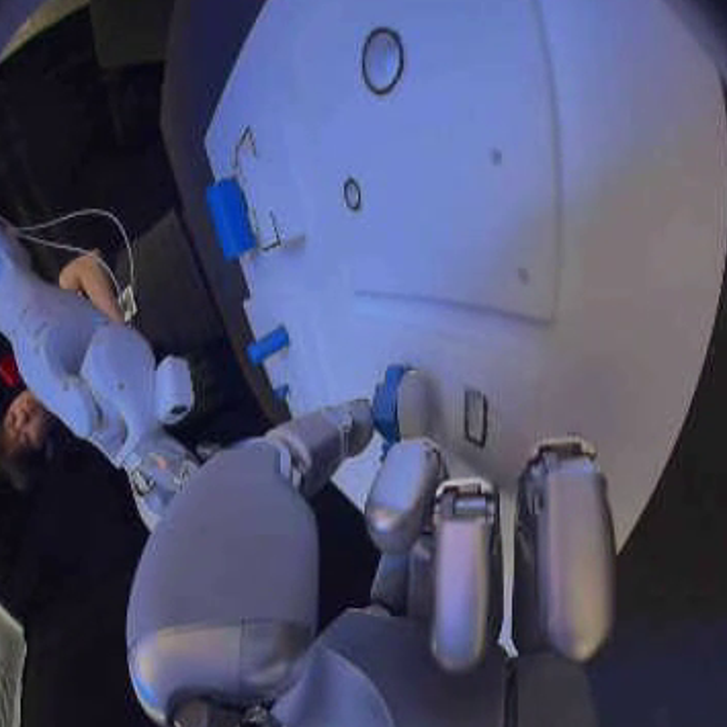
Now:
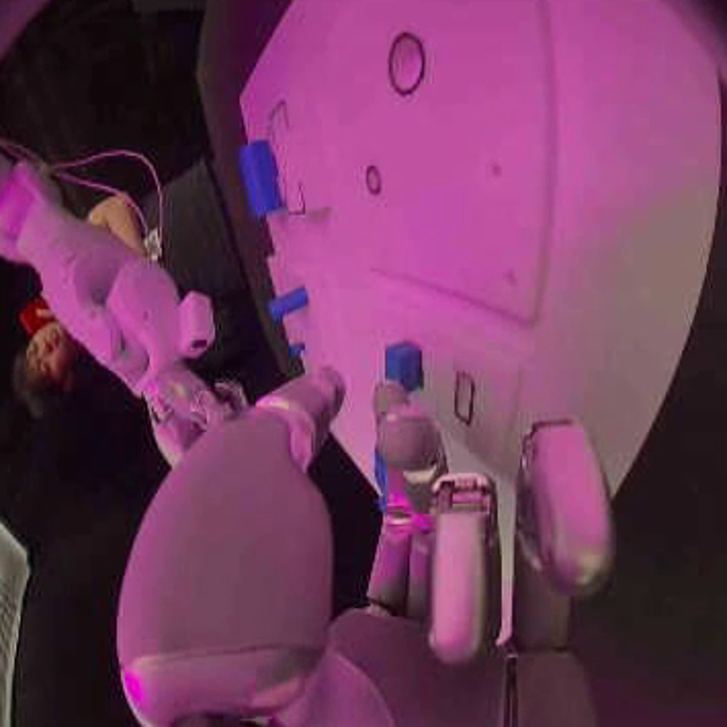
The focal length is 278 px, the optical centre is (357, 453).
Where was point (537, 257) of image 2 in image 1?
[551, 248]
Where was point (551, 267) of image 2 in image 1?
[564, 258]
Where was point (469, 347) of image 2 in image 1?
[477, 361]
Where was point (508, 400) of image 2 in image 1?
[526, 413]
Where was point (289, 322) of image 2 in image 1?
[271, 365]
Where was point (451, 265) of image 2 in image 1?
[450, 273]
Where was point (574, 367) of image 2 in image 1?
[598, 364]
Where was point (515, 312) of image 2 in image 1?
[530, 314]
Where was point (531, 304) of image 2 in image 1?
[548, 302]
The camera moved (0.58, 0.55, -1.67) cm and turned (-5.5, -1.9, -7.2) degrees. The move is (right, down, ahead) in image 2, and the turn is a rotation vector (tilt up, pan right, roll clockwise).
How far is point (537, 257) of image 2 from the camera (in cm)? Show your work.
In image 1: (551, 248)
Lens distortion: too large to triangulate
Estimated depth ≈ 7.1 cm
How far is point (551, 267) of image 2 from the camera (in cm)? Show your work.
In image 1: (564, 258)
Lens distortion: too large to triangulate
Estimated depth ≈ 7.4 cm
